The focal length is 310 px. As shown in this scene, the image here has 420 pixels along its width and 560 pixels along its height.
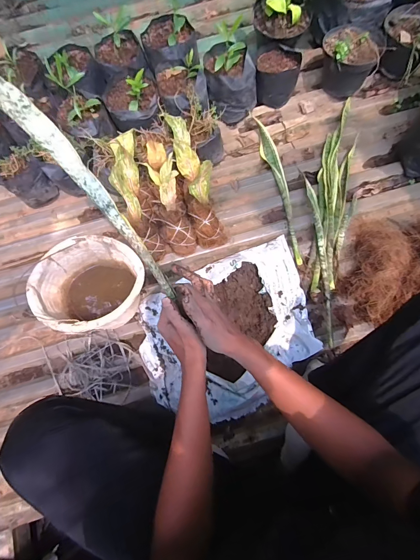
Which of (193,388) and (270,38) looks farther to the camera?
(270,38)

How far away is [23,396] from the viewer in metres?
0.814

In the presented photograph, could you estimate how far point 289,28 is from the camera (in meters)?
0.926

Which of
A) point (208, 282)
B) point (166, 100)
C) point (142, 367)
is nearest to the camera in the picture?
point (208, 282)

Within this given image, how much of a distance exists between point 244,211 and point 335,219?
0.834 ft

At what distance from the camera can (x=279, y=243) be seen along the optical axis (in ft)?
2.747

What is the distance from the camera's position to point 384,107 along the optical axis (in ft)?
3.188

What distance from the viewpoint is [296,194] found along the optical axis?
3.002ft

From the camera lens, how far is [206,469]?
1.441 ft

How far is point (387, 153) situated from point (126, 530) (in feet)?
3.633

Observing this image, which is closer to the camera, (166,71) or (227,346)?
(227,346)

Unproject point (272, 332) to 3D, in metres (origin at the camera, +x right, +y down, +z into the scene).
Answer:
(0.151, 0.127, 0.747)

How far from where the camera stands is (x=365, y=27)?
0.917m

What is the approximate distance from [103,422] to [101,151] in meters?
0.733

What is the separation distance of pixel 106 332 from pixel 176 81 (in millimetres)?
747

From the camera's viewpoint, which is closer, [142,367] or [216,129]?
[142,367]

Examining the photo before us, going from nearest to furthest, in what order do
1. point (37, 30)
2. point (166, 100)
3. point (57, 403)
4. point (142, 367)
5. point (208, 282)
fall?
point (57, 403) < point (208, 282) < point (142, 367) < point (166, 100) < point (37, 30)

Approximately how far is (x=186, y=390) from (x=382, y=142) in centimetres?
95.7

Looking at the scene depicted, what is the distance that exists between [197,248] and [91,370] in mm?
431

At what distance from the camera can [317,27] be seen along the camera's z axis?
989 millimetres

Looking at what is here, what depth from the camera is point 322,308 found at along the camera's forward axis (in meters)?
0.793

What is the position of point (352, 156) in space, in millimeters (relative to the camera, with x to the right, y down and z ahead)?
(418, -361, 909)

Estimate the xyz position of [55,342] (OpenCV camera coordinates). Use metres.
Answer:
(-0.422, 0.170, 0.847)
